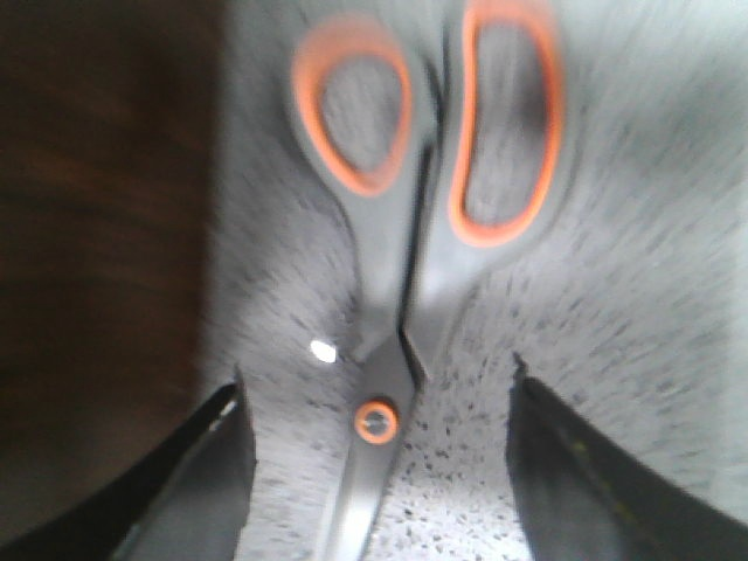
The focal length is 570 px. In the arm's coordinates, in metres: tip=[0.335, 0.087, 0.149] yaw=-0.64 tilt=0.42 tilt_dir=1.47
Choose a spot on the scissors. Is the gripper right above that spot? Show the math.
Scissors: pixel (390, 291)
Where the gripper would land: (412, 383)
Error right in the picture ≈ -0.005 m
Error up in the picture ≈ 0.025 m
Picture right, in the arm's axes = (cos(yaw), sin(yaw)) = (cos(-0.64), sin(-0.64)) = (0.802, -0.597)
Picture up, in the arm's axes = (-sin(yaw), cos(yaw)) = (0.597, 0.802)
Move = error right · picture right + error up · picture up = -0.005 · (0.802, -0.597) + 0.025 · (0.597, 0.802) = (0.011, 0.023) m
New position = tip + move = (0.335, 0.087) + (0.011, 0.023) = (0.346, 0.110) m
Length of the move = √(0.011² + 0.023²) = 0.025 m
Lined up (within 0.02 m)? 0.025 ≥ 0.02, so no
